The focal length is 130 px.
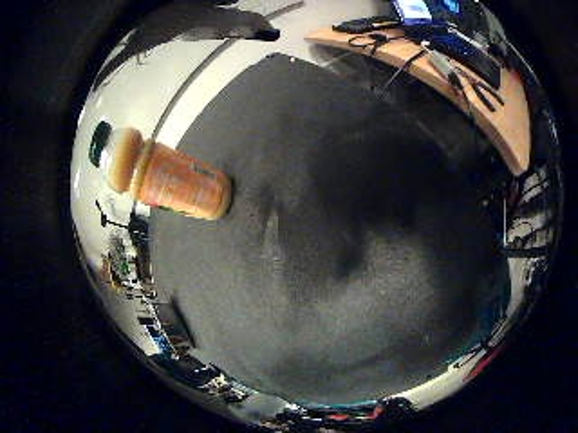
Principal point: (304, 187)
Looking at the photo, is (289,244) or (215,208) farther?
(215,208)

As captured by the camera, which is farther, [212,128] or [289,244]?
[212,128]

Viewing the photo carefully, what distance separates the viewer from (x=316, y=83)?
18.2 centimetres

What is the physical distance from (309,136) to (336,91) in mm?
80

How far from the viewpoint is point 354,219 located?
10.6 cm

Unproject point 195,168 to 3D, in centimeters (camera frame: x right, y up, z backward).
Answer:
(-12.3, 1.6, -11.5)

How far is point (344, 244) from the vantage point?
0.102m

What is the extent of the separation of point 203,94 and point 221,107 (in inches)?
10.62

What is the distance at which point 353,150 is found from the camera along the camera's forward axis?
12.5cm

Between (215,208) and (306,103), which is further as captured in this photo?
(306,103)

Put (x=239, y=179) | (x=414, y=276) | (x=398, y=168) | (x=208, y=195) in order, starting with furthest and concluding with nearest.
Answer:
(x=239, y=179)
(x=208, y=195)
(x=398, y=168)
(x=414, y=276)

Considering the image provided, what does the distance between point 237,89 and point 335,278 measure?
0.485 meters

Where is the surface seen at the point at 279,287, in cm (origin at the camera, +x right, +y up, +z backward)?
(-3.2, -9.8, -10.7)

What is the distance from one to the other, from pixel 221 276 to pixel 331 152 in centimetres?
20.5

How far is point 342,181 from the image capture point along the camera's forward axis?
0.392 ft

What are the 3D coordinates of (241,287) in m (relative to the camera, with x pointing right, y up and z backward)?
(-0.082, -0.118, -0.120)

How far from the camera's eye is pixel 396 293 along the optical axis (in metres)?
0.075

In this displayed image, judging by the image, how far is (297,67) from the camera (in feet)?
0.749

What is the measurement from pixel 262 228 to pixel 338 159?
0.103 meters

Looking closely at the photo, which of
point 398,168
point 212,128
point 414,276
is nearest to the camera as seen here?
point 414,276

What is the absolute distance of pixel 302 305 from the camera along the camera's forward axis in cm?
9.5

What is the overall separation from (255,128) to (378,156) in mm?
179

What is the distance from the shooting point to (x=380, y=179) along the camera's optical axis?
0.354 feet
